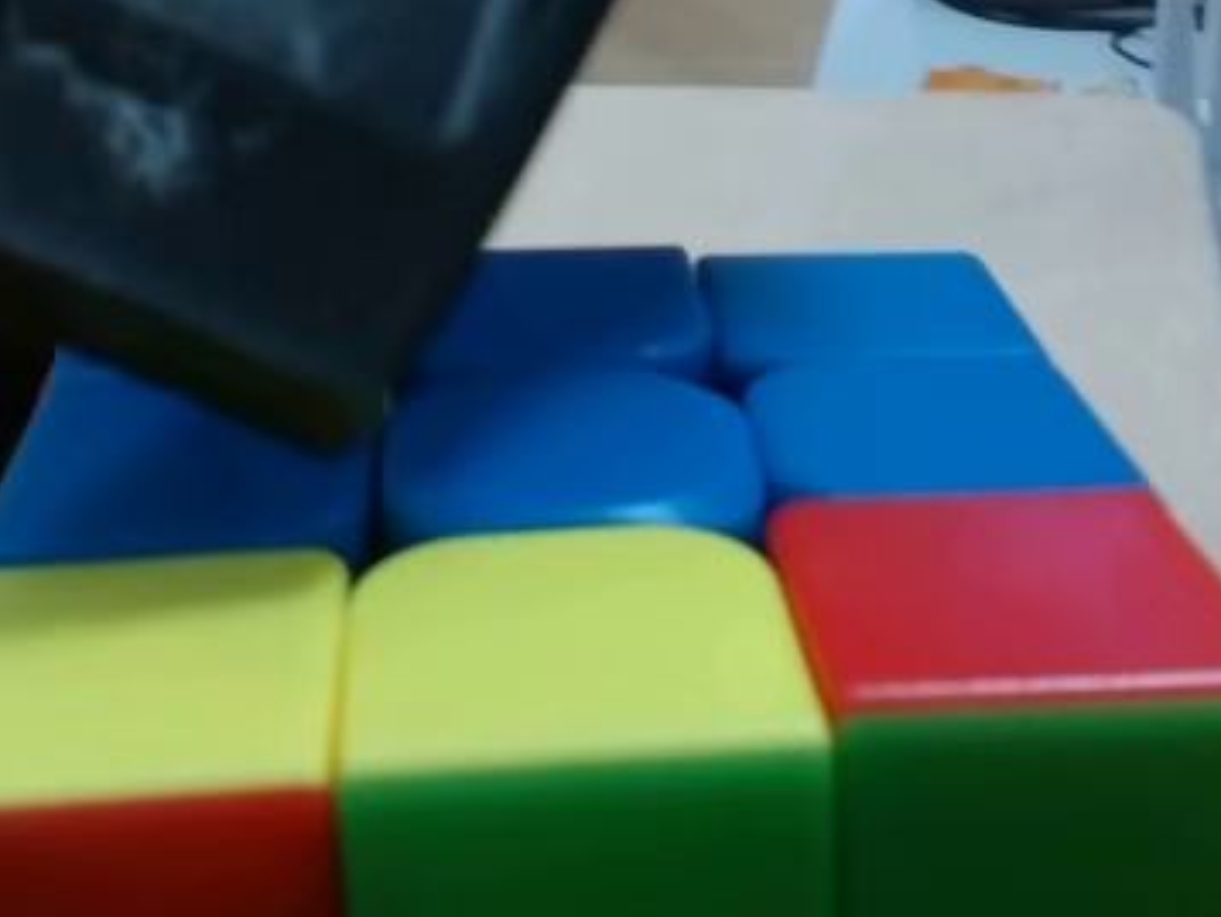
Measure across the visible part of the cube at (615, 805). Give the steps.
Actual size ≈ 1.7 cm
Endpoints: (343, 805), (829, 805)
Apparent size = 829 − 343 = 486 px
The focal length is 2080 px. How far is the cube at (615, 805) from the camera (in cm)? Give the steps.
Depth = focal length × actual size ÷ apparent size = 2080 × 1.7 ÷ 486 = 7.3 cm
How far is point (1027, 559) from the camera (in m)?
0.081
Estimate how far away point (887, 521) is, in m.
0.085
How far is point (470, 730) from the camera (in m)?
0.073
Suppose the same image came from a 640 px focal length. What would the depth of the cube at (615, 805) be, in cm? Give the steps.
Depth = focal length × actual size ÷ apparent size = 640 × 1.7 ÷ 486 = 2.2 cm
